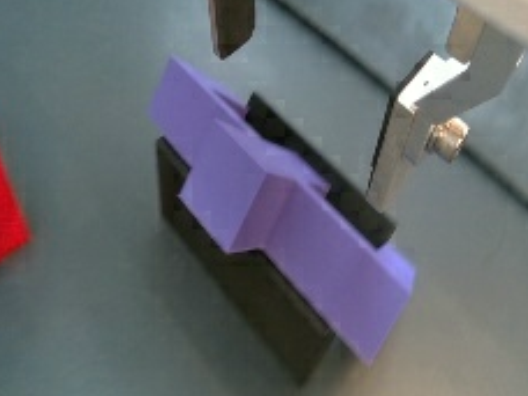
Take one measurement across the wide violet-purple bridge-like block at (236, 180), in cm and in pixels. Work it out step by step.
True size ≈ 15.2 cm
Edges: (153, 103), (392, 323)
Size in pixels = √((392 - 153)² + (323 - 103)²) = 325 px
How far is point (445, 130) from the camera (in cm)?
12.8
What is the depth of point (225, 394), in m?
0.186
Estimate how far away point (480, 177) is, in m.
0.319
